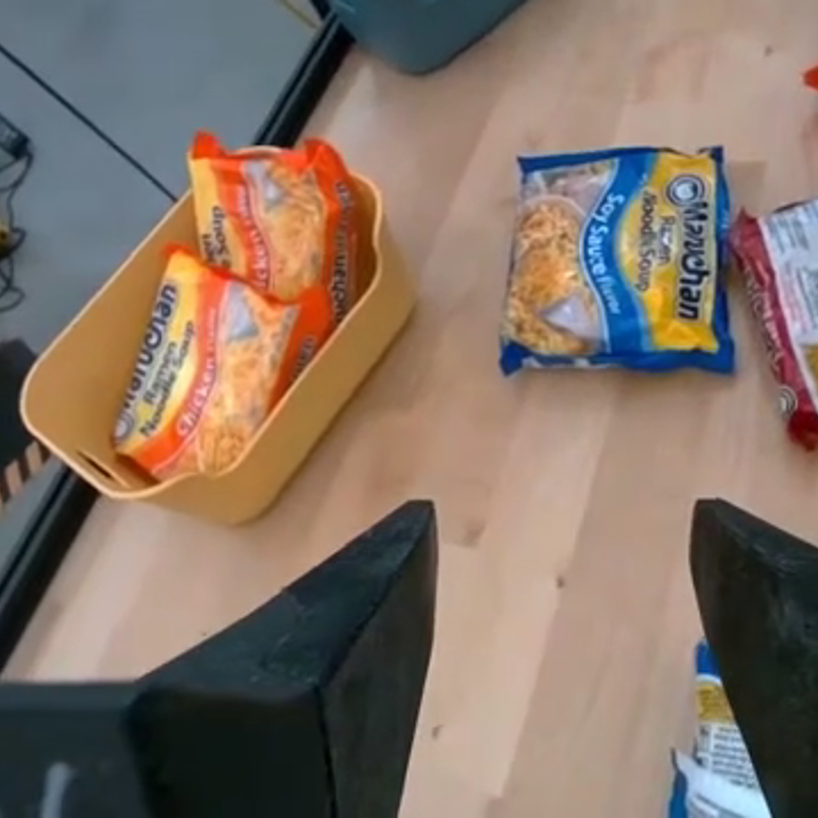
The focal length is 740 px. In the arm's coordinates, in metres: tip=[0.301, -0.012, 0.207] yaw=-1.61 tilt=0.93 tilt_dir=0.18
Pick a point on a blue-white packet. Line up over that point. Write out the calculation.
Blue-white packet: at (707, 762)
Going straight down, the gripper lands at: (684, 742)
Offset right in the picture ≈ 0.009 m
Offset up in the picture ≈ -0.011 m
Picture right, in the arm's axes = (cos(yaw), sin(yaw)) = (cos(-1.61), sin(-1.61)) = (-0.039, -0.999)
Picture up, in the arm's axes = (-sin(yaw), cos(yaw)) = (0.999, -0.039)
Move = offset right * picture right + offset up * picture up = 0.009 * (-0.039, -0.999) + (-0.011) * (0.999, -0.039) = (-0.011, -0.009) m
New position = tip + move = (0.301, -0.012) + (-0.011, -0.009) = (0.290, -0.021) m
Length of the move = sqrt((-0.011)^2 + (-0.009)^2) = 0.014 m
Lined up to begin with (within 0.02 m)? 0.014 < 0.02, so yes
